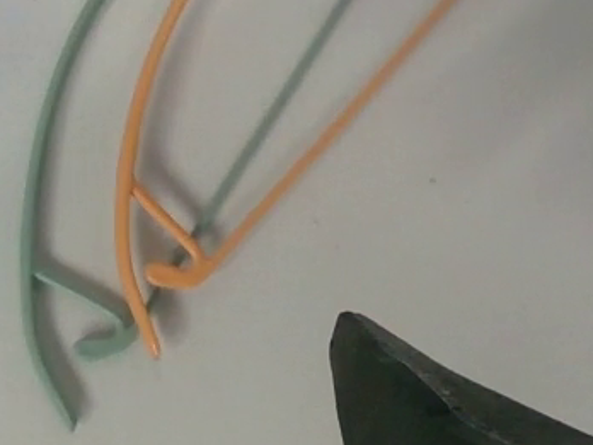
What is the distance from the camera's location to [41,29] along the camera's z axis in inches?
14.75

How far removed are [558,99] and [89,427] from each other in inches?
11.86

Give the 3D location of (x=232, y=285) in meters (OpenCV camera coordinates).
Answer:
(-0.033, 0.032, 0.372)

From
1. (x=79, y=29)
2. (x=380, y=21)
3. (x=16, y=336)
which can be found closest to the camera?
(x=16, y=336)

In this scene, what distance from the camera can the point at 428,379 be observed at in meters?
0.110

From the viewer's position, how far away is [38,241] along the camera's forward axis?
35.5 centimetres

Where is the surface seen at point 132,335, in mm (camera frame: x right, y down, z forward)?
(-81, 56, 355)

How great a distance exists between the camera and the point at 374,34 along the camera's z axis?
0.412 metres

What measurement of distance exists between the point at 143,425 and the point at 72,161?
13.8cm

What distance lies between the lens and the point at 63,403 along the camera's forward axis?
343 millimetres

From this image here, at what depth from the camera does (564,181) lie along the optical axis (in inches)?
16.50

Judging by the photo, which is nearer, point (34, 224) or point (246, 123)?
point (34, 224)

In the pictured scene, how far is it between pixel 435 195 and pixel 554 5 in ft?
0.423

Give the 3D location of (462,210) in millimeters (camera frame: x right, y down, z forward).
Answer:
(84, -6, 405)

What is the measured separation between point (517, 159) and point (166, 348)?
0.210 meters

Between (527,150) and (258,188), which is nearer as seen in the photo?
(258,188)

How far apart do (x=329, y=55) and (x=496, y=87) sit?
0.092 metres

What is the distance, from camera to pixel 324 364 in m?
0.375

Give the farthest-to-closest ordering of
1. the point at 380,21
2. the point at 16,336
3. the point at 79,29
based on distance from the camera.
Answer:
the point at 380,21
the point at 79,29
the point at 16,336

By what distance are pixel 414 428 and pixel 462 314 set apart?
0.297 metres

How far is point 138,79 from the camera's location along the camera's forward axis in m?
0.364

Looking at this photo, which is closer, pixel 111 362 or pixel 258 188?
pixel 111 362

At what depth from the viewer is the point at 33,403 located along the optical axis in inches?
13.46
